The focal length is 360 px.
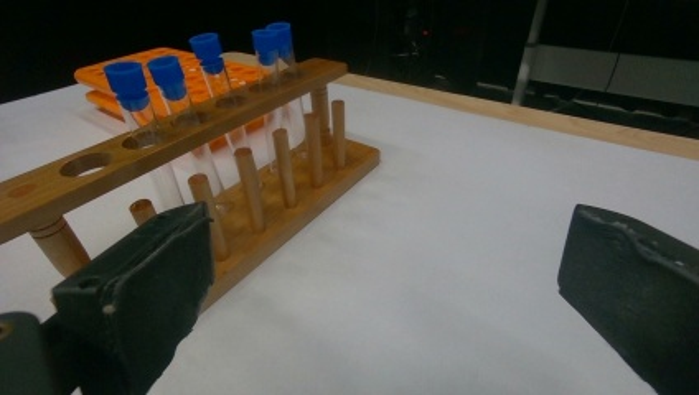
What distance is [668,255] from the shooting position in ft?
0.212

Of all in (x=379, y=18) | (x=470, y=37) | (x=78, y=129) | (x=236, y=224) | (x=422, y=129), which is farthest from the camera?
(x=470, y=37)

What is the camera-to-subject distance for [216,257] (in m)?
0.211

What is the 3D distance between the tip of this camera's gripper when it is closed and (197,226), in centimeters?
5.4

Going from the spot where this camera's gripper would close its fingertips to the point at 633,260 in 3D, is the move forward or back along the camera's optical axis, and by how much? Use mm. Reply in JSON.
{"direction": "back", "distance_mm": 43}

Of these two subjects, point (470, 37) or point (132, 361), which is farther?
point (470, 37)

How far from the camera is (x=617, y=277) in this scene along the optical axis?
0.241ft

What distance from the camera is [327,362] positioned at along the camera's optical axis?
0.584 ft

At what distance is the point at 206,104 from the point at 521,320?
0.744 ft

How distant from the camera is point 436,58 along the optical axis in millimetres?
2099

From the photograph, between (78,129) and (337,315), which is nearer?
(337,315)

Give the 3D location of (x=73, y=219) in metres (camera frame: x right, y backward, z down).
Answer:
(-0.213, -0.275, 0.018)

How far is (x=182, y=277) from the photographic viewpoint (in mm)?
72

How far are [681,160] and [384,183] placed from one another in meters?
0.265

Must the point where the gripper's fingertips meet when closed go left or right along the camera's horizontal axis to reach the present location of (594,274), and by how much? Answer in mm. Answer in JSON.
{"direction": "right", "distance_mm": 45}

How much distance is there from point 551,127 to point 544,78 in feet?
4.453

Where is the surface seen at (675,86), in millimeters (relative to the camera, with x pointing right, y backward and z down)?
(1204, -1315, -409)

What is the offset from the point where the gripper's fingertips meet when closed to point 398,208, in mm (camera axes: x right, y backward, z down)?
(29, -161, 2)

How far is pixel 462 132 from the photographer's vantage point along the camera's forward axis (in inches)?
14.59

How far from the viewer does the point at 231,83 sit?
1.237ft

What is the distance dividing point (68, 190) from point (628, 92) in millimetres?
1789

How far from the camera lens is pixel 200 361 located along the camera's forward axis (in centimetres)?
18.0

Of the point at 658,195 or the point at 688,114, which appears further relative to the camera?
the point at 688,114

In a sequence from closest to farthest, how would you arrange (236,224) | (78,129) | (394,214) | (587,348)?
1. (587,348)
2. (236,224)
3. (394,214)
4. (78,129)

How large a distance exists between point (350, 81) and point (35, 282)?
45.9cm

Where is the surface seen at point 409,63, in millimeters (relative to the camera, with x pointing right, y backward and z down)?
(322, -1892, -708)

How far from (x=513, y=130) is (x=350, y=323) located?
282 millimetres
